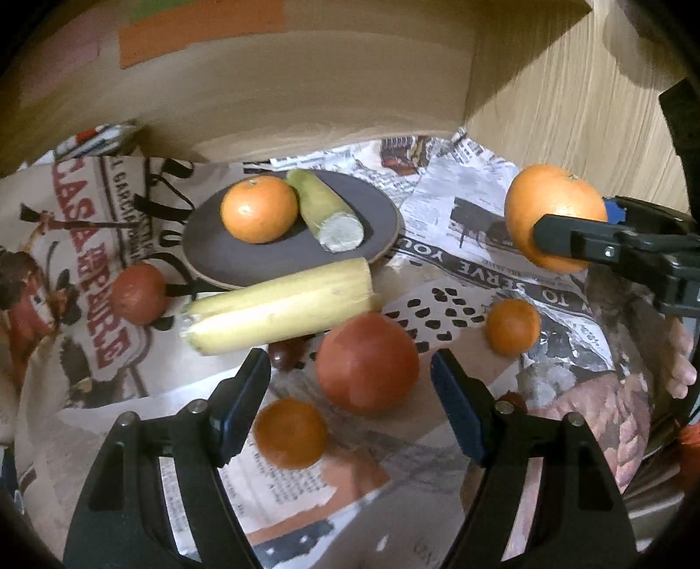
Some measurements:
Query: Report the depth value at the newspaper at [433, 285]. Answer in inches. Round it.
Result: 8 inches
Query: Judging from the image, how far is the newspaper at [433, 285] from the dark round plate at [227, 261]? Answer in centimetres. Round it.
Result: 16 centimetres
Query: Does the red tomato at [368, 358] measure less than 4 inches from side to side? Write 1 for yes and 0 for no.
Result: 1
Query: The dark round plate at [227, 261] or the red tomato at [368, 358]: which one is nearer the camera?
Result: the red tomato
